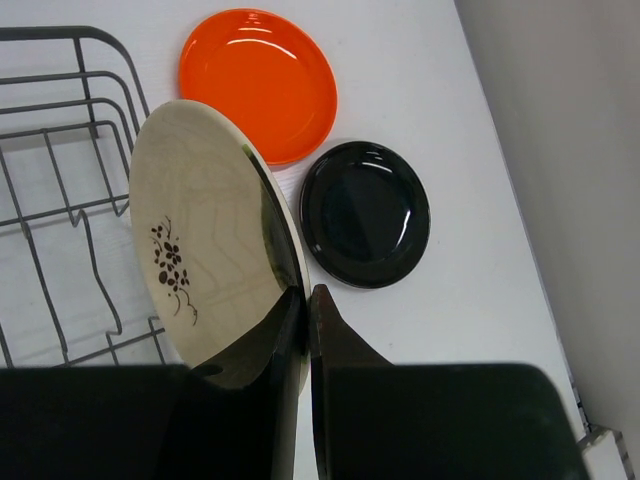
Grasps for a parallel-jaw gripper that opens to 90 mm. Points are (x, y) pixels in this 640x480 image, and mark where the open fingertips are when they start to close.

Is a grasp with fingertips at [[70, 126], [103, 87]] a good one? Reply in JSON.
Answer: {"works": true}

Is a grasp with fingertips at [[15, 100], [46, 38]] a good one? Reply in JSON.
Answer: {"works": false, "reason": "misses"}

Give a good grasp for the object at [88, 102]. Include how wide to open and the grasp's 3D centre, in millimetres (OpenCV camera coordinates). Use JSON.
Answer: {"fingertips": [[80, 127], [97, 86]], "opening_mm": 36, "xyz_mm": [-184, -107, 308]}

